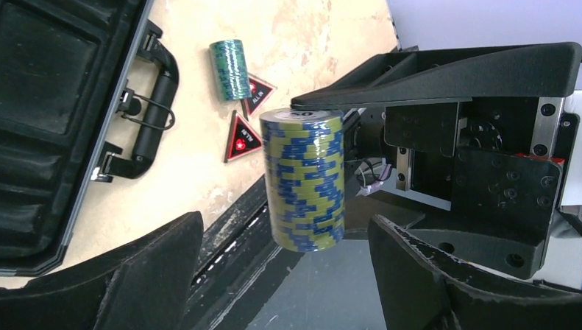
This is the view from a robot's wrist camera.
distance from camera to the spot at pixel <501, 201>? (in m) 0.168 metres.
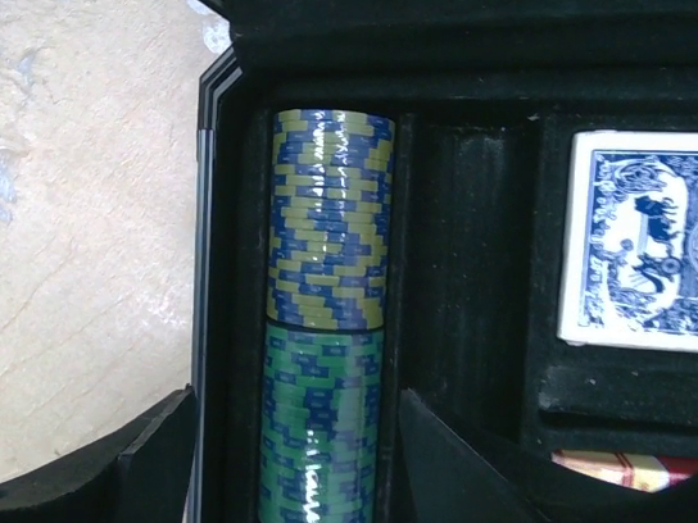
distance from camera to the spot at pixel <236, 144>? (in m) 0.175 metres.
